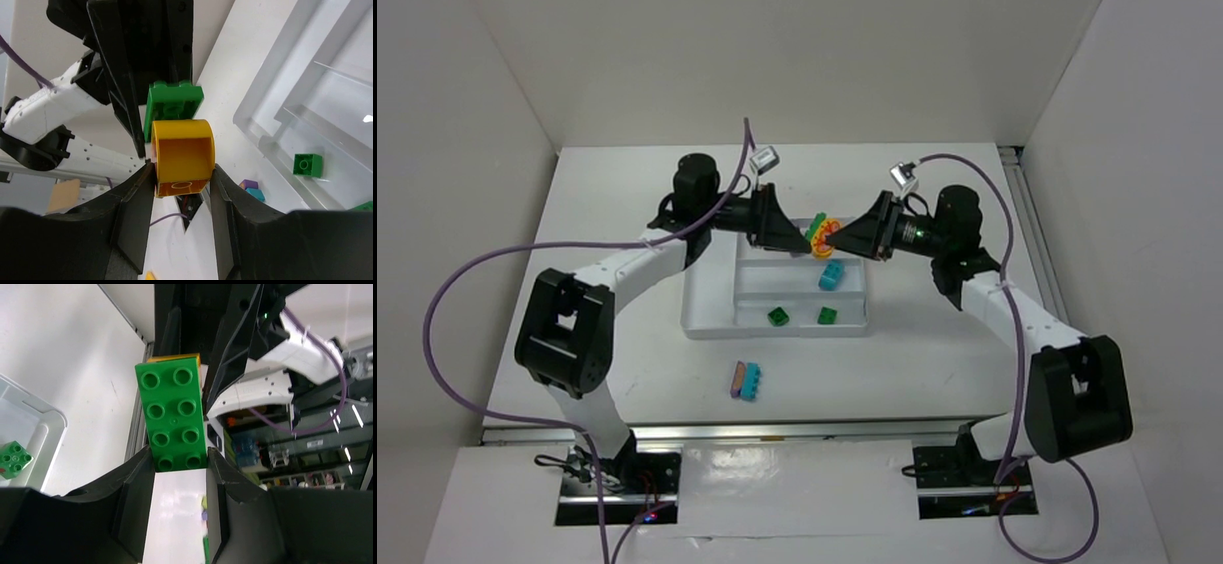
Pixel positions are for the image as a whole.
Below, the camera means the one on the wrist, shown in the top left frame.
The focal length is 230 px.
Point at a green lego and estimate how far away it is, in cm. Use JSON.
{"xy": [173, 101], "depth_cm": 13.1}
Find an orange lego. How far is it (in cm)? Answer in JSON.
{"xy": [183, 155], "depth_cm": 13.4}
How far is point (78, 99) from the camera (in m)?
0.330
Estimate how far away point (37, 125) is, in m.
0.371
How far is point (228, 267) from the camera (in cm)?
7.1
